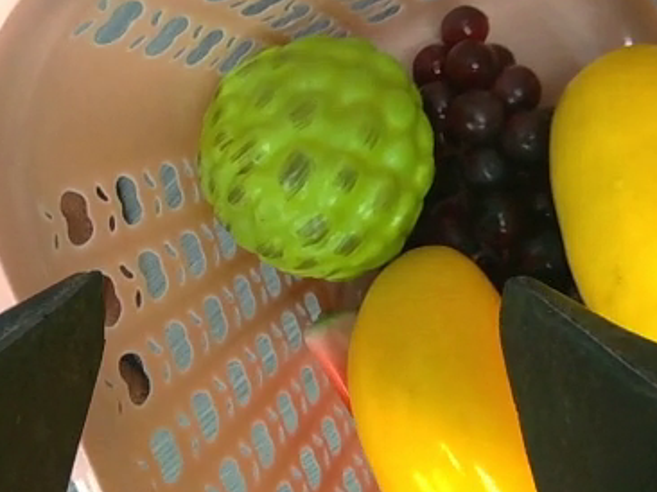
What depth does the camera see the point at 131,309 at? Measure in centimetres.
18.7
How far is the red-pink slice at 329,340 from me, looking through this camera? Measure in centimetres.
24.2
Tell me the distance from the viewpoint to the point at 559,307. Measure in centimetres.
12.1
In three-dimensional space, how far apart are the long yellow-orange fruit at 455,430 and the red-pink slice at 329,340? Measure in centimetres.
6.2
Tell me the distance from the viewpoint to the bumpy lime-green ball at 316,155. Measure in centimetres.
19.4
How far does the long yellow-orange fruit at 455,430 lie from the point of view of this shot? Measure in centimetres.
19.3
